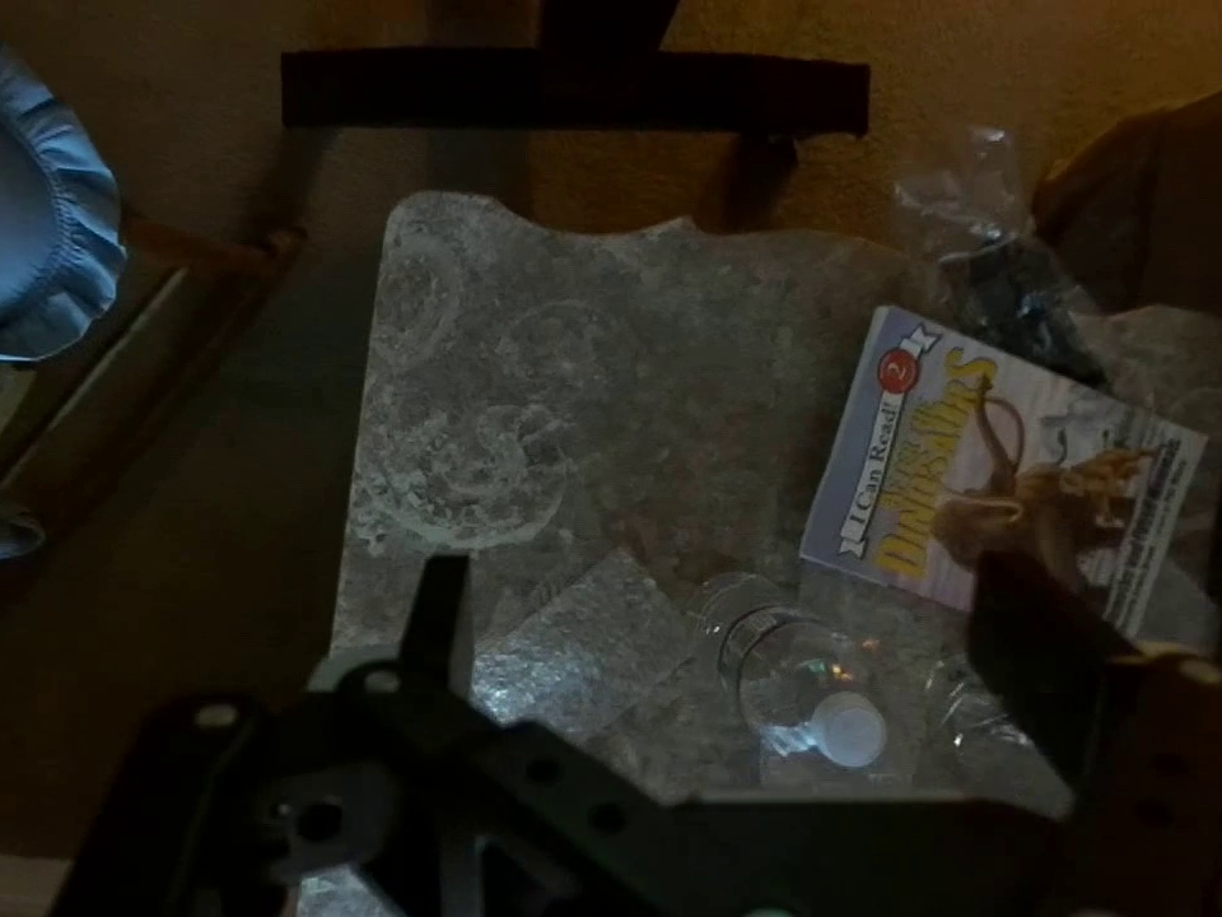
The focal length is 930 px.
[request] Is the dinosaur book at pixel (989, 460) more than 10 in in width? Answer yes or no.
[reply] No
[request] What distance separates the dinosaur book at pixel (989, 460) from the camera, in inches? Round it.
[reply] 22 in
